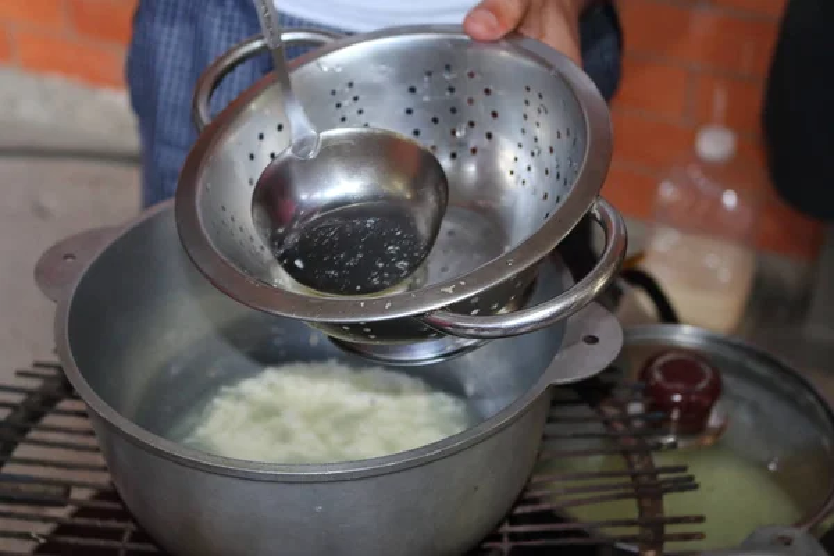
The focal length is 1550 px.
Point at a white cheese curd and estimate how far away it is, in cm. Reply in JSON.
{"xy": [324, 414], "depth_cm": 95.1}
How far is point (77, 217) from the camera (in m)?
1.83
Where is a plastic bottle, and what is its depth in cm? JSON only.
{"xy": [706, 234], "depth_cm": 164.5}
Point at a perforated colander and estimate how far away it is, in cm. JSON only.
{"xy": [485, 160], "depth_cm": 98.1}
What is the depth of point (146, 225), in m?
0.94
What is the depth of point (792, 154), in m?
1.40
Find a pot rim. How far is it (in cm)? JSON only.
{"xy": [267, 467], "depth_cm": 77.5}
